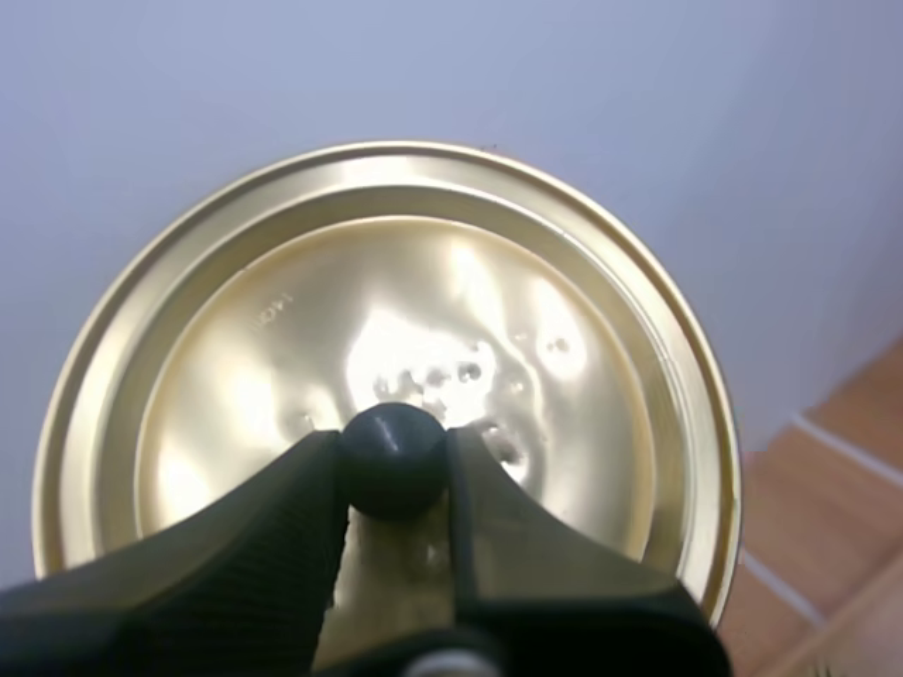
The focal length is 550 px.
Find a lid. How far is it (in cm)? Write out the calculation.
Location: (431, 275)
Edge pixels: (73, 347), (726, 393)
Size in the image = sqrt((726 - 73)**2 + (393 - 347)**2) = 655 px
Real size ~ 16.5 cm
Distance = focal length * real size / size in the image = 550 * 16.5 / 655 = 13.9 cm
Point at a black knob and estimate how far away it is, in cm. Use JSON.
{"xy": [392, 473], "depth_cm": 12.0}
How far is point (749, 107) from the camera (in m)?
0.370
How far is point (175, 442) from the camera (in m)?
0.144
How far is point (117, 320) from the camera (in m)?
0.140
